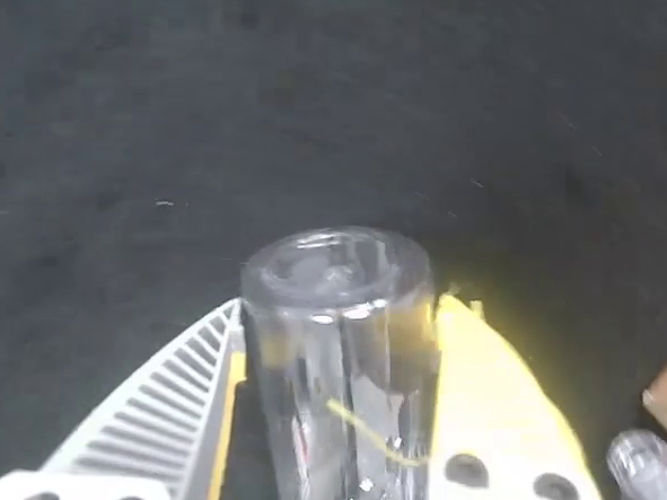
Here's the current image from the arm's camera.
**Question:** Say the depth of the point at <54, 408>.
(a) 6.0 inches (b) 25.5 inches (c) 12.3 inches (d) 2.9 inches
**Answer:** a

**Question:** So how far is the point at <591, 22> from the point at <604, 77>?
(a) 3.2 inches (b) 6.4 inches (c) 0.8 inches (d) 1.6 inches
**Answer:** c

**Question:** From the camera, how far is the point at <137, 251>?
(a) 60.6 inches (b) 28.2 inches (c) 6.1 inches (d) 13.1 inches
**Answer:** c

